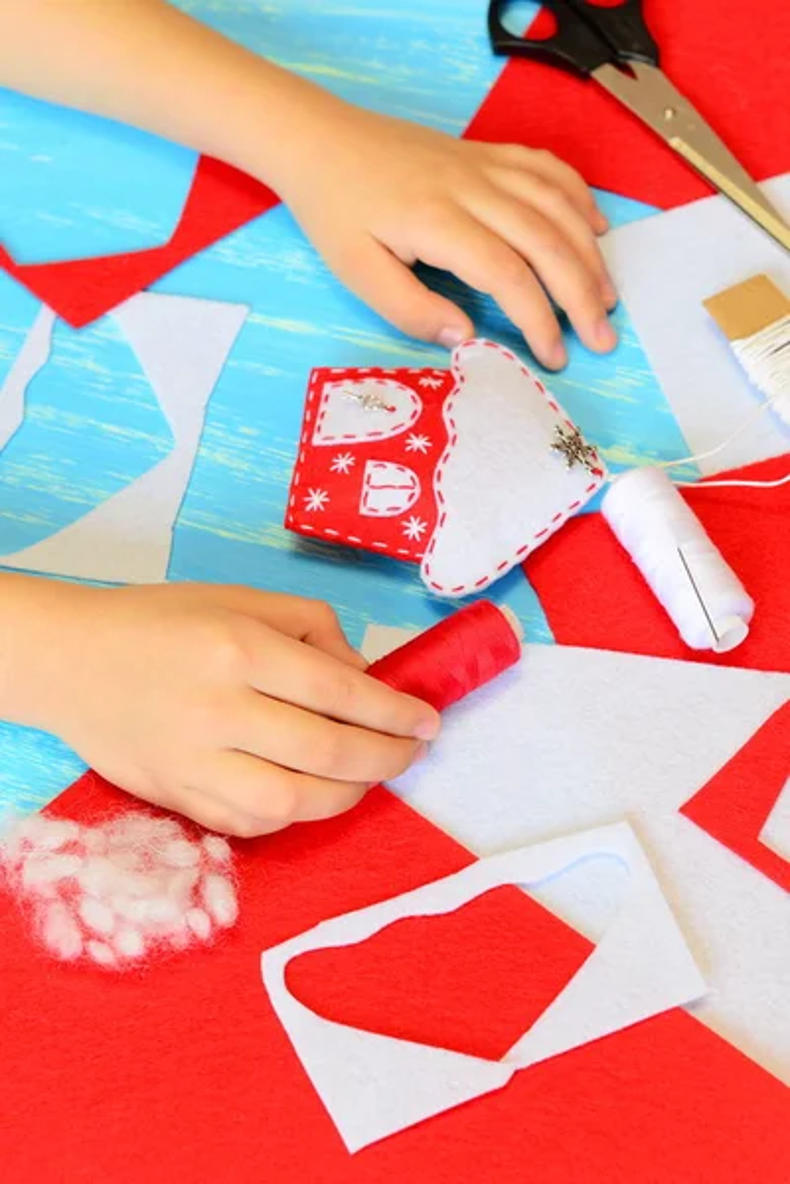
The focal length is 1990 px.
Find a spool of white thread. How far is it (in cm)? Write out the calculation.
Pixel: (678, 561)
Edges: (623, 474), (735, 646)
Apparent size = √((735 − 623)² + (646 − 474)²) = 205 px
True size ≈ 6.7 cm
Depth = focal length × true size / apparent size = 1990 × 6.7 / 205 = 65.0 cm
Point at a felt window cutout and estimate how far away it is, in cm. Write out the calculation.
Pixel: (569, 1021)
Edges: (305, 1068), (668, 914)
Apparent size = √((668 − 305)² + (1068 − 914)²) = 394 px
True size ≈ 11.5 cm
Depth = focal length × true size / apparent size = 1990 × 11.5 / 394 = 58.1 cm
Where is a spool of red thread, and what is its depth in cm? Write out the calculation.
Pixel: (455, 656)
Edges: (388, 685), (520, 626)
Apparent size = √((520 − 388)² + (685 − 626)²) = 145 px
True size ≈ 4.6 cm
Depth = focal length × true size / apparent size = 1990 × 4.6 / 145 = 63.1 cm
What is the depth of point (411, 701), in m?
0.612
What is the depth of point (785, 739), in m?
0.629
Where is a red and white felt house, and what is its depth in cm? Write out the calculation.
Pixel: (439, 466)
Edges: (297, 462), (605, 470)
Apparent size = √((605 − 297)² + (470 − 462)²) = 308 px
True size ≈ 10.3 cm
Depth = focal length × true size / apparent size = 1990 × 10.3 / 308 = 66.5 cm
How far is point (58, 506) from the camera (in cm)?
68.8
